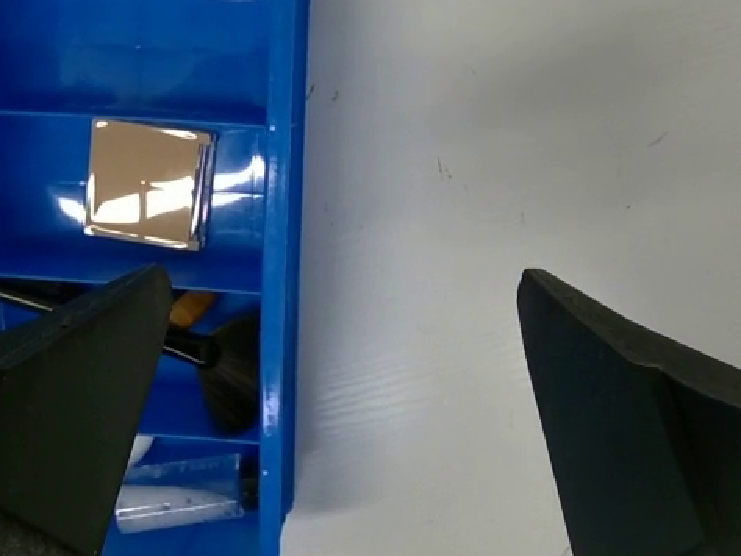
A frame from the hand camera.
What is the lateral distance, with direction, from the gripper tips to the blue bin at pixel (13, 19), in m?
0.194 meters to the left
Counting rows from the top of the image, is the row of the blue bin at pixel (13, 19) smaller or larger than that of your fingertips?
smaller
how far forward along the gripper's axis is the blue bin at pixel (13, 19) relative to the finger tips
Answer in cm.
21.6 centimeters
